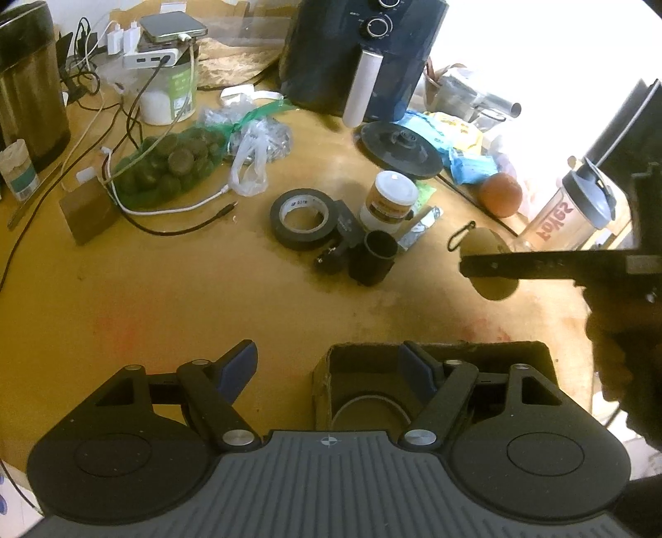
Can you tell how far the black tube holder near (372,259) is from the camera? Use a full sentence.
The black tube holder near (372,259) appears at a camera distance of 29.9cm.
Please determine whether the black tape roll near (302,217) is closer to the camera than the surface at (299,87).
yes
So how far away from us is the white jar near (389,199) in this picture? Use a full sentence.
The camera is separated from the white jar near (389,199) by 33.0cm.
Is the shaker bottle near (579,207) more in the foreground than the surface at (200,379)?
no
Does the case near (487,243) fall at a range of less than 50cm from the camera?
yes
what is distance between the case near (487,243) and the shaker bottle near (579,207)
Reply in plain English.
Straight-line distance, the case near (487,243) to the shaker bottle near (579,207): 19.8cm.
